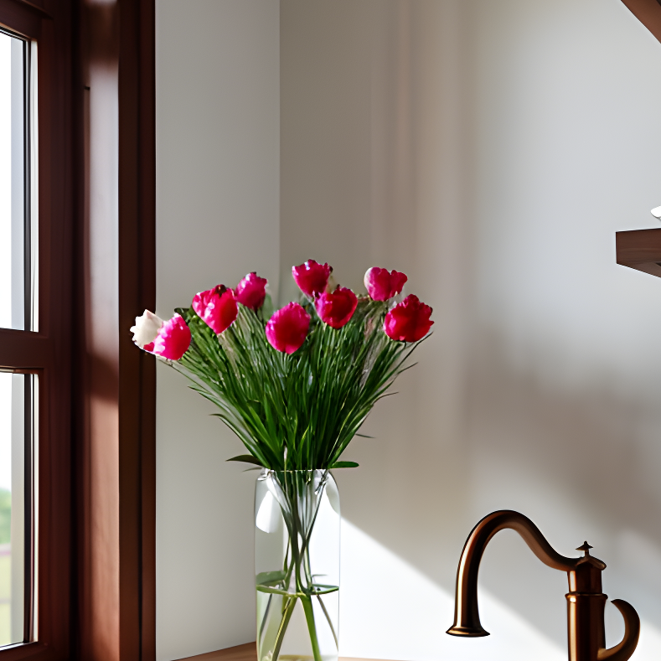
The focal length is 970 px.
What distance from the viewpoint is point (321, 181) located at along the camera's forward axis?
5.21 ft

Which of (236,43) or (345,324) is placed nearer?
(345,324)

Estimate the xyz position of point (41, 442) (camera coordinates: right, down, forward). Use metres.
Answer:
(-0.39, 0.15, 1.30)

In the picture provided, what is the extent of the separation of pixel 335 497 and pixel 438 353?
30 cm

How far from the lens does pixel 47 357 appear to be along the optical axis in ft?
4.30

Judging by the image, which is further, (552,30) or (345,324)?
(552,30)

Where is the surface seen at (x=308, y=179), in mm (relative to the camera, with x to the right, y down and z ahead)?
(-36, -248, 1601)

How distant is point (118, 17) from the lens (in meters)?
1.36

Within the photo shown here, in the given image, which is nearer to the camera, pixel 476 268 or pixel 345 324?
pixel 345 324

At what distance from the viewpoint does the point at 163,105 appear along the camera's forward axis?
1.44m

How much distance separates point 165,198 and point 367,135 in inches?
13.6

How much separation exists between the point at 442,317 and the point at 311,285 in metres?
0.32

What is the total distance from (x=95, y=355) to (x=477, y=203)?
61 cm

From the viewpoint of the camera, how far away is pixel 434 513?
145 centimetres

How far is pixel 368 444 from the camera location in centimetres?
150

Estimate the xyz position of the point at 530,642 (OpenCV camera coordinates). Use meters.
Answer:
(0.28, 0.44, 1.37)

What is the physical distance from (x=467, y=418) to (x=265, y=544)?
0.36 m

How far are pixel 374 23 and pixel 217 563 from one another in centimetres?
89

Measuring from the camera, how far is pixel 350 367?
1.26m

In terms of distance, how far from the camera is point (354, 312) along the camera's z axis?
126 cm

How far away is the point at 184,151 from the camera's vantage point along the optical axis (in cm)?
147
